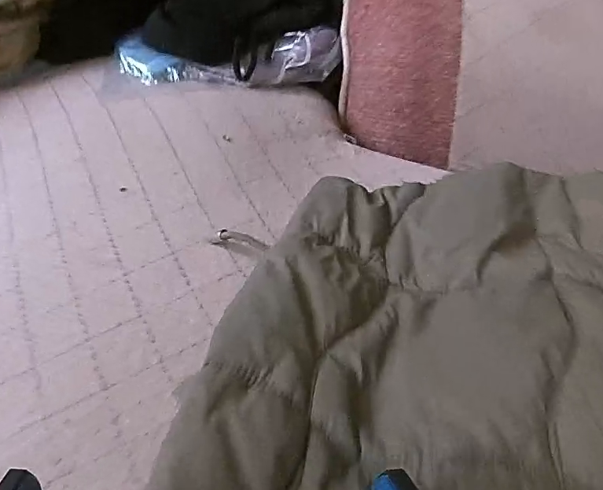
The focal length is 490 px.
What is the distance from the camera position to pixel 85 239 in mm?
311

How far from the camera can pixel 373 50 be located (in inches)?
17.43

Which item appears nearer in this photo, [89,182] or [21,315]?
[21,315]

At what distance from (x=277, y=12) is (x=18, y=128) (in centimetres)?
29.5

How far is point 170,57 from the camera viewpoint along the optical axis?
0.47 meters

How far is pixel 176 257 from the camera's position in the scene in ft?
1.00

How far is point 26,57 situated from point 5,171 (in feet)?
0.72

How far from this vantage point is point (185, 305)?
274mm

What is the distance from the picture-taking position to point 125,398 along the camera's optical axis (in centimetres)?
22.4

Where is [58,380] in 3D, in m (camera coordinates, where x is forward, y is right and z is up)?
(0.227, -0.129, -0.070)

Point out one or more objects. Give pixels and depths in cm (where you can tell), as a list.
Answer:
- olive-green quilted jacket [525, 370]
- plastic bag [150, 62]: 46.7 cm

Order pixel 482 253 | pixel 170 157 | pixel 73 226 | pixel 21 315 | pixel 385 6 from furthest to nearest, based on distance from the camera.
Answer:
pixel 385 6, pixel 170 157, pixel 73 226, pixel 21 315, pixel 482 253

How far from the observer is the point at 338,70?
1.611 feet

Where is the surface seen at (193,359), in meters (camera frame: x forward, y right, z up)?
(0.246, -0.057, -0.061)

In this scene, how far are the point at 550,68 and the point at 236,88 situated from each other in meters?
0.31

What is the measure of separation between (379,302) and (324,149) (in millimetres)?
250

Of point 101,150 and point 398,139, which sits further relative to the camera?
point 398,139

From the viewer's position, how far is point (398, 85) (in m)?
0.44
